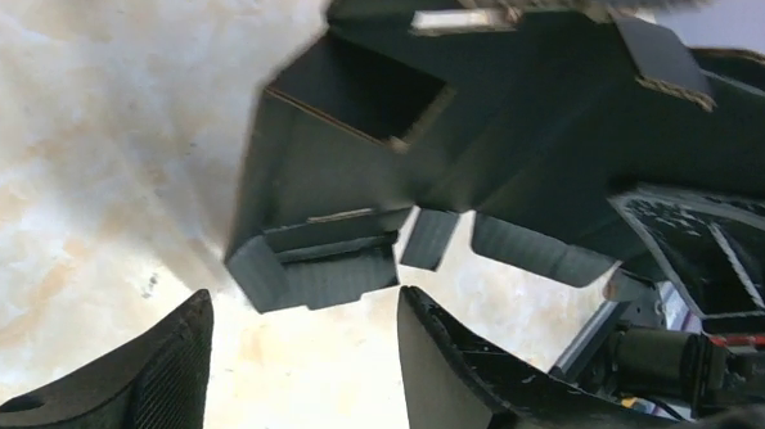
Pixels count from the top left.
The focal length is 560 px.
The range from the camera to the black matte cardboard box blank at (486,96) is 17.2 cm.
To be in line with the black matte cardboard box blank at (486,96), the fingertips should slide 5.5 cm right.
